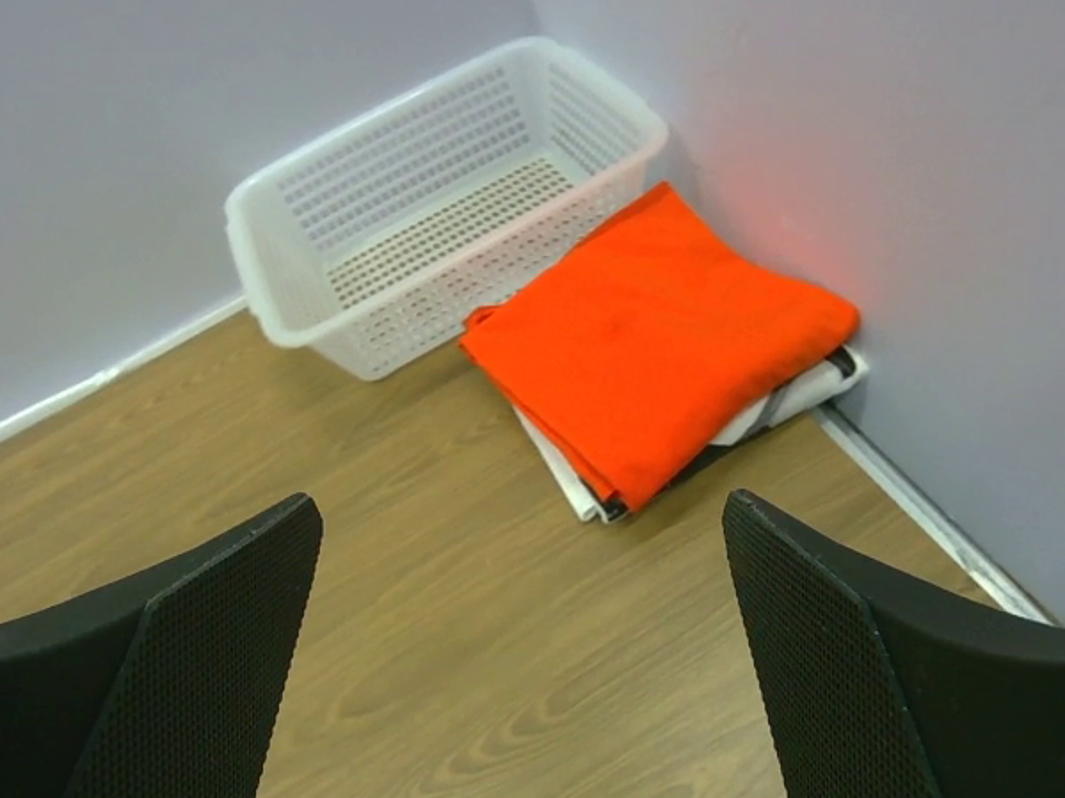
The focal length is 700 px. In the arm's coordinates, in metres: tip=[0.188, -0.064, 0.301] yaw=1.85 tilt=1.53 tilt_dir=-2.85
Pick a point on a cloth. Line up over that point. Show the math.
Cloth: pixel (608, 349)
Where the gripper would land: (676, 772)
Offset right in the image ≈ -0.010 m
Offset up in the image ≈ 0.258 m
Image right, in the arm's axes = (cos(yaw), sin(yaw)) = (cos(1.85), sin(1.85)) = (-0.276, 0.961)
Image up, in the arm's axes = (-sin(yaw), cos(yaw)) = (-0.961, -0.276)
Move = offset right · image right + offset up · image up = -0.010 · (-0.276, 0.961) + 0.258 · (-0.961, -0.276) = (-0.245, -0.081) m
New position = tip + move = (0.188, -0.064) + (-0.245, -0.081) = (-0.057, -0.145) m
Length of the move = √((-0.245)² + (-0.081)²) = 0.258 m
Lined up to begin with (within 0.02 m)? 0.258 ≥ 0.02, so no
